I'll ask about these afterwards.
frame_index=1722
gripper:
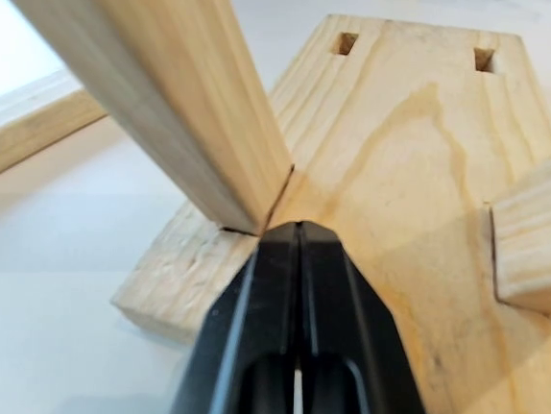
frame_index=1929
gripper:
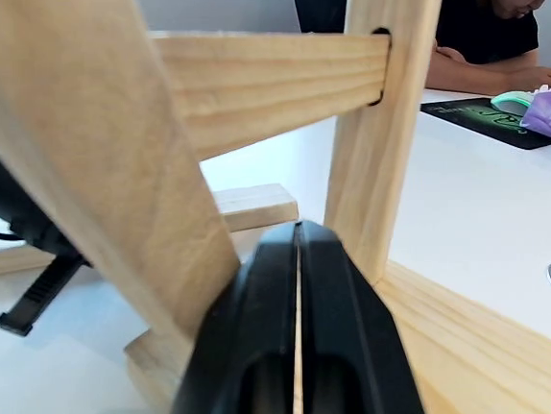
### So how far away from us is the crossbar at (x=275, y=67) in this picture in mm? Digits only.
82

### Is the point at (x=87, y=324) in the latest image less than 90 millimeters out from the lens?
No.

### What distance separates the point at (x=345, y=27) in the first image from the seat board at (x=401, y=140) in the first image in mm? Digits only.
110

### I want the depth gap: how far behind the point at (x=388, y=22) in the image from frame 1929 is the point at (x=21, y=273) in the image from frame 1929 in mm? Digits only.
74

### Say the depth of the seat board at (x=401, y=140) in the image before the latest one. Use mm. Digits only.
126

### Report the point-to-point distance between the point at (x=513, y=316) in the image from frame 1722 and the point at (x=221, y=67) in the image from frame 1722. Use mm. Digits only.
106

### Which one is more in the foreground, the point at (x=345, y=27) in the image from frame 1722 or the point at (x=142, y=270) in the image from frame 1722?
point at (x=142, y=270) in the image from frame 1722

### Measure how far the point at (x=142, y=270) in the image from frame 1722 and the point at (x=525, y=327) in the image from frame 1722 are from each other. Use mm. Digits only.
116

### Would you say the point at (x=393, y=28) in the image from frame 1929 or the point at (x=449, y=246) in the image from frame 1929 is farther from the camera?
point at (x=449, y=246) in the image from frame 1929

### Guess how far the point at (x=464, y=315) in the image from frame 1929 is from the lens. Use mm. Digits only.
162

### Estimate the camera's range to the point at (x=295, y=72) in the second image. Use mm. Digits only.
88

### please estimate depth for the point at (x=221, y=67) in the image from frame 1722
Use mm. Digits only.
78

